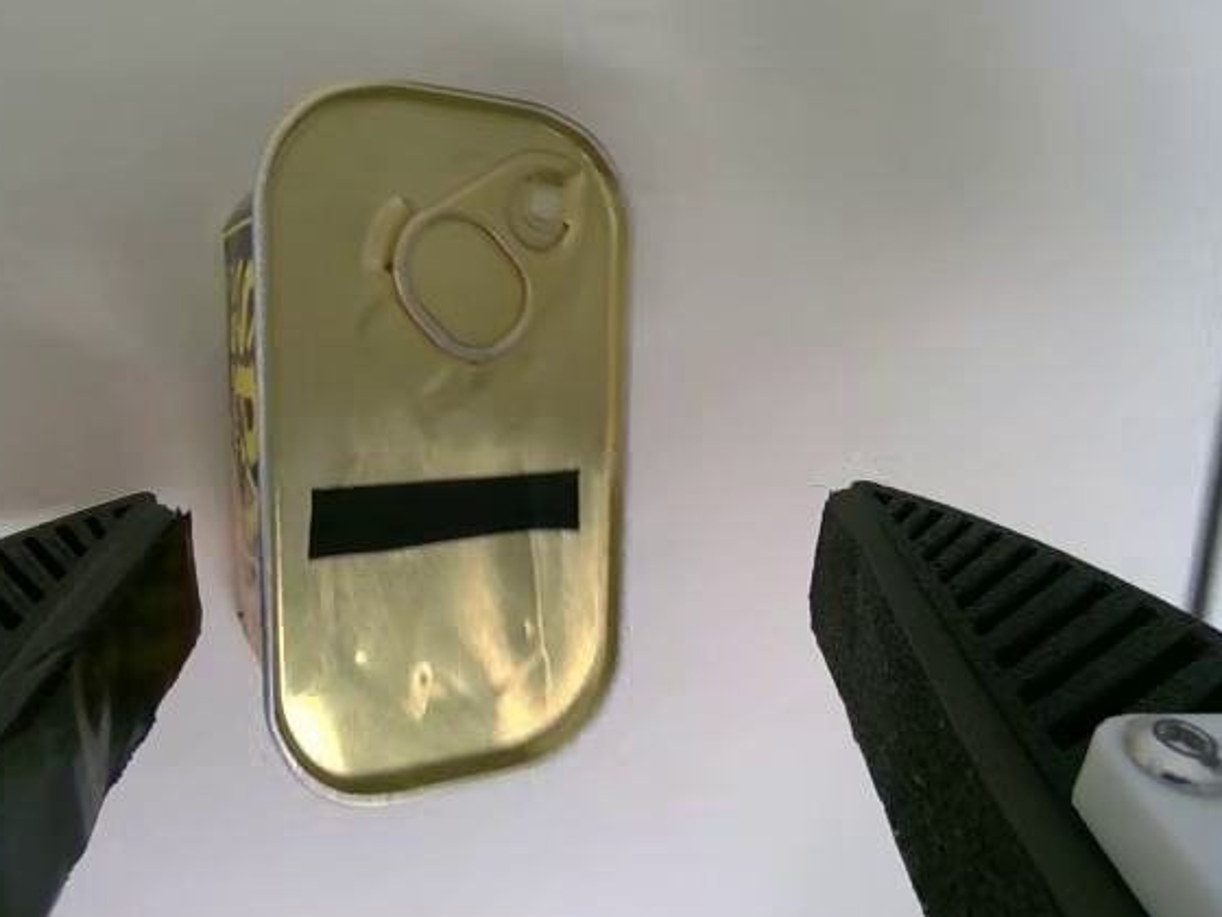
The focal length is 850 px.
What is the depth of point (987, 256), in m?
0.24
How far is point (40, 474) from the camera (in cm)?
13.8
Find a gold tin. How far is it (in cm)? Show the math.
Position in the image: (441, 422)
Edge pixels: (425, 86), (425, 787)
Apparent span = 787 − 86 = 701 px
Physical span ≈ 9.4 cm
Distance = focal length × physical span / apparent span = 850 × 9.4 / 701 = 11.4 cm
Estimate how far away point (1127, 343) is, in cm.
27.5
